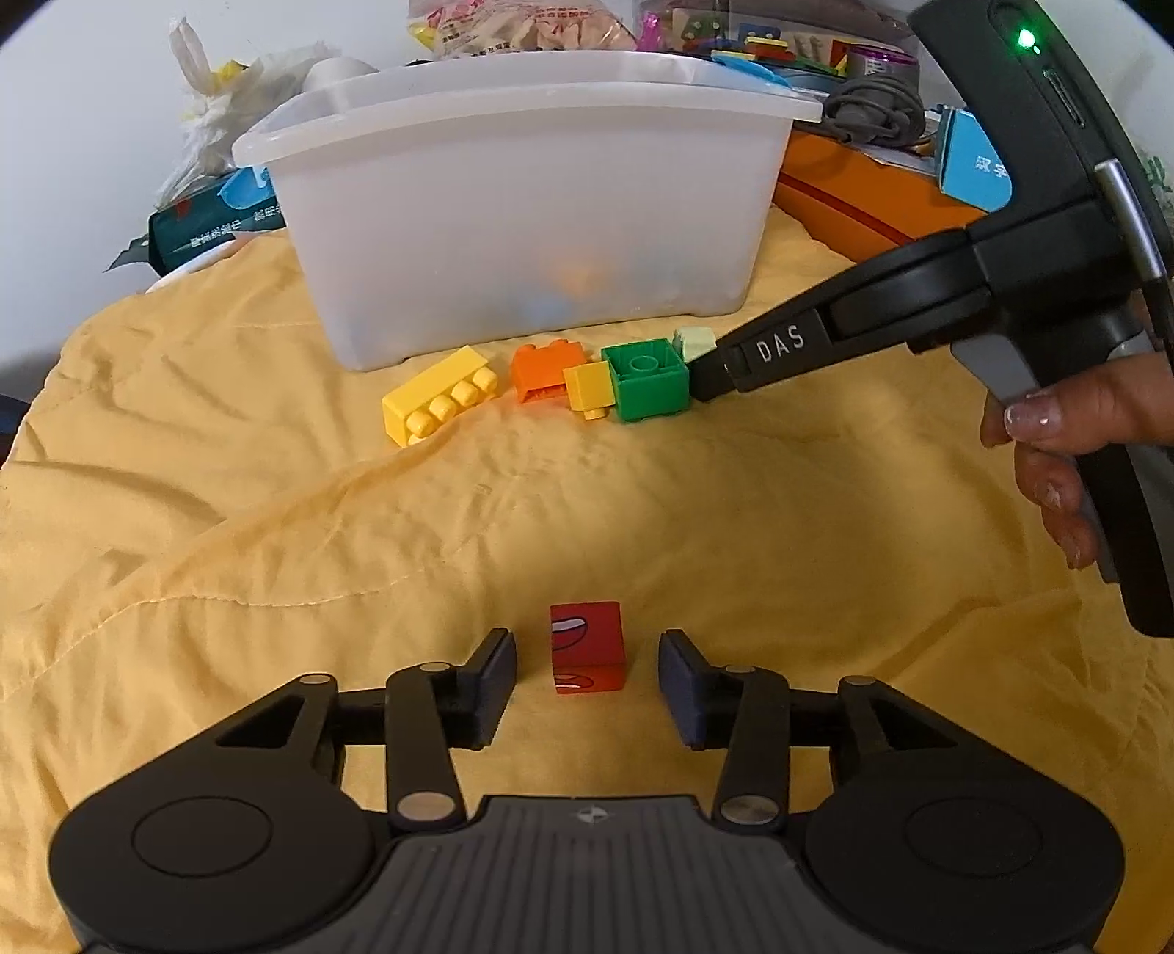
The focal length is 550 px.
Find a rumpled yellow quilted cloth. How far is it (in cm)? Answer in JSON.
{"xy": [221, 529], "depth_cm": 17.7}
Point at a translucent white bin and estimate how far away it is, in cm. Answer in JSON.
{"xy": [522, 221], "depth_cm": 21.9}
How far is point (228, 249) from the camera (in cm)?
32.7
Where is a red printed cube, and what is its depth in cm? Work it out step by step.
Pixel: (588, 646)
Edges: (585, 602), (591, 693)
Size in pixels = √((591 − 585)² + (693 − 602)²) = 91 px
Actual size ≈ 2.6 cm
Distance = focal length × actual size / size in pixels = 550 × 2.6 / 91 = 15.7 cm
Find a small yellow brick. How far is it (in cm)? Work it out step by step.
Pixel: (589, 390)
Edges: (584, 363), (595, 419)
Size in pixels = √((595 − 584)² + (419 − 363)²) = 57 px
Actual size ≈ 2.4 cm
Distance = focal length × actual size / size in pixels = 550 × 2.4 / 57 = 23.2 cm
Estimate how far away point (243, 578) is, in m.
0.171
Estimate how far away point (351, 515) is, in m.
0.192
